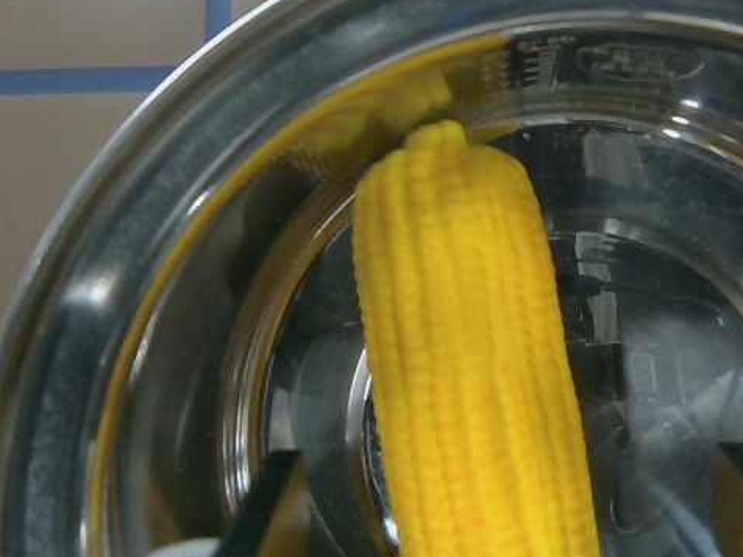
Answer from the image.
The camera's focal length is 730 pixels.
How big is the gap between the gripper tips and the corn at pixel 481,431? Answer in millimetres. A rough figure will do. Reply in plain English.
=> It's 10 millimetres.
